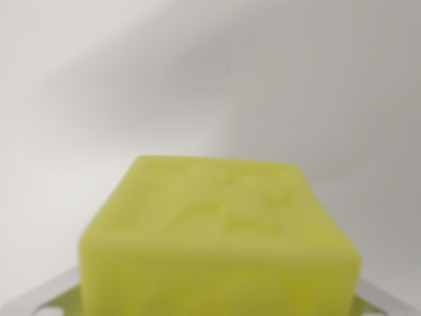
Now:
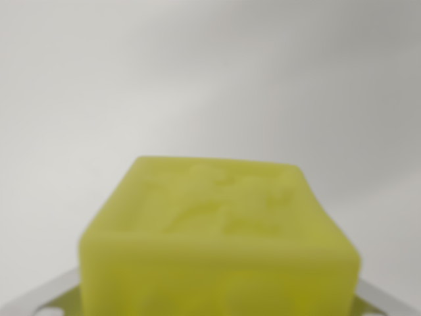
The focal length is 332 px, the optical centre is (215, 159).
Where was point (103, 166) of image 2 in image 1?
[18, 246]
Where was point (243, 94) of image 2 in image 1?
[261, 124]
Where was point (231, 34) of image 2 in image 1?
[242, 13]
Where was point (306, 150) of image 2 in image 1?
[370, 218]
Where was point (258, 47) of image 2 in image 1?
[292, 37]
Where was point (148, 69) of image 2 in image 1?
[87, 79]
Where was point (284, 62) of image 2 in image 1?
[339, 66]
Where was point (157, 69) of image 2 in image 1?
[103, 79]
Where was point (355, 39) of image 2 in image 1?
out of view
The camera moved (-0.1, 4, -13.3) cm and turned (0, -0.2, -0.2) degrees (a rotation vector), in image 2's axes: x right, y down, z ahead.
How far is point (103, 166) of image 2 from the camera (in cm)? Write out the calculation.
Match in image 1: (18, 246)
Lens distortion: small
With the camera's turn undone = (18, 246) rotated by (0, 0.2, 0.2) degrees = (19, 245)
Disparity in x = 19 - 103 = -84 px
Pixels from centre = 19 - 215 = -196 px
Depth = (focal length * move right - pixels from centre * move ahead) / disparity = (332 * (-0.1) - (-196) * (-13.3)) / (-84) = (-33.2 - 2606.8) / (-84) = -2640 / (-84) = 31.4 cm
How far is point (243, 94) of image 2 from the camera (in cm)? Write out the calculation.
Match in image 1: (261, 124)
Lens distortion: small
With the camera's turn undone = (261, 124) rotated by (0, 0.2, 0.2) degrees = (262, 124)
Disparity in y = 124 - 94 = 30 px
Pixels from centre = 124 - 159 = -35 px
Depth = (focal length * move down - pixels from centre * move ahead) / disparity = (332 * 4 - (-35) * (-13.3)) / 30 = (1328 - 465.5) / 30 = 862.5 / 30 = 28.8 cm
